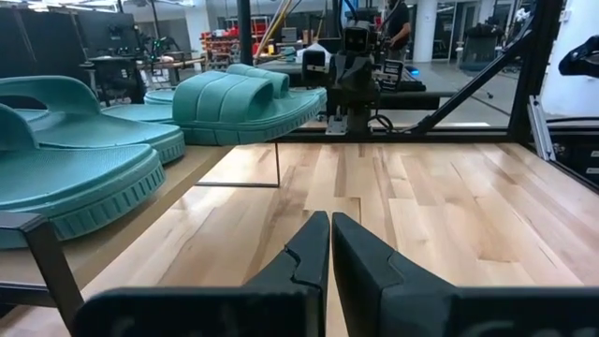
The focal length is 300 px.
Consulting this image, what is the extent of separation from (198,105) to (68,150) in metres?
0.128

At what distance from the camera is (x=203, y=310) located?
0.117 ft

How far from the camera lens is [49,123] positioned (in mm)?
325

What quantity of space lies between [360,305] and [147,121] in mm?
332

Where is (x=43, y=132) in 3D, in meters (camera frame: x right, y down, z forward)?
(-0.262, -0.040, 0.304)

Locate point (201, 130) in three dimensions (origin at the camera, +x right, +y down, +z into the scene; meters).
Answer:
(-0.108, -0.044, 0.325)

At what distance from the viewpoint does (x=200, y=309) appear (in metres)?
0.036

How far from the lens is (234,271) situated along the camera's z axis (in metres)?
0.323

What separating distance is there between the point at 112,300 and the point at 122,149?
0.209 m

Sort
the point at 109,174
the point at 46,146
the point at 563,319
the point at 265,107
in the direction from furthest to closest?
the point at 265,107 → the point at 46,146 → the point at 109,174 → the point at 563,319

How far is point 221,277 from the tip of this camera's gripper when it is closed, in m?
0.244

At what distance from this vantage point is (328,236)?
0.086 m

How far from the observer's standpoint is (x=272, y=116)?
33.5cm

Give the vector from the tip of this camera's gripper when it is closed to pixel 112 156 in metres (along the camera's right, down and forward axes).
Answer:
(-0.137, -0.029, 0.092)

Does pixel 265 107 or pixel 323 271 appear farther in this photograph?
pixel 265 107

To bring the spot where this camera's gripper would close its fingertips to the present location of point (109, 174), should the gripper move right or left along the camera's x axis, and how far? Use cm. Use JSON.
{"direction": "left", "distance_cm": 12.5}

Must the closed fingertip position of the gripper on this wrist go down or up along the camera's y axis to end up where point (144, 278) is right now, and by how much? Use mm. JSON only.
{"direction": "down", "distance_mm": 96}

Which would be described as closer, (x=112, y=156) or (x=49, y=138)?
(x=112, y=156)

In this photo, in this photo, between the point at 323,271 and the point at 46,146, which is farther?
the point at 46,146

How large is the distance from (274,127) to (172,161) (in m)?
0.110

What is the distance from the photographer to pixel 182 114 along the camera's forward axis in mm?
328

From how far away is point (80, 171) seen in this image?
0.185 m

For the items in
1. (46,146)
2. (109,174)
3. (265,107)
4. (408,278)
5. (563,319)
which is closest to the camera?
(563,319)

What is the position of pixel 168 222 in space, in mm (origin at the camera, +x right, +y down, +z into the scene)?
(-181, 69, 411)

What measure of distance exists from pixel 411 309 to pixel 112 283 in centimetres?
35.8

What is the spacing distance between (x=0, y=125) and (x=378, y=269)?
0.321m

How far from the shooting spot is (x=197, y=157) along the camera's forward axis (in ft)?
0.980
